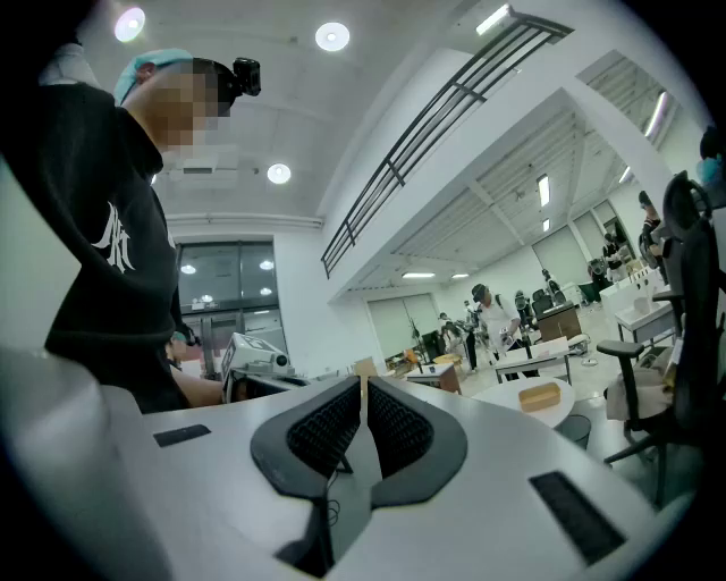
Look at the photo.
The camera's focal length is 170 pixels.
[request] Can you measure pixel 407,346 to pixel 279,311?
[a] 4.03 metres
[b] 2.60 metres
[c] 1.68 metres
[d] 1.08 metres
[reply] a
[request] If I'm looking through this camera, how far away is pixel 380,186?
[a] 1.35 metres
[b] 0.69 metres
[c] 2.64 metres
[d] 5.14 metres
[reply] c
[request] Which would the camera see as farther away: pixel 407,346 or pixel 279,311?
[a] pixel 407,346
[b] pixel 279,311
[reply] a
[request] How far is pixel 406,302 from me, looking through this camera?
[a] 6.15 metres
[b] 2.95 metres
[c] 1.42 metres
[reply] a
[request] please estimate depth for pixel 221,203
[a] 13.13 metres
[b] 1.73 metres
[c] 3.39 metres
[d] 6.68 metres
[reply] c
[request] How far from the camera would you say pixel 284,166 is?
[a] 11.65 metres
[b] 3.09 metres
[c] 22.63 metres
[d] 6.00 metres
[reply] b
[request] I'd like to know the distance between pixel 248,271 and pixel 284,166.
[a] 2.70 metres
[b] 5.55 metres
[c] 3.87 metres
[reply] a
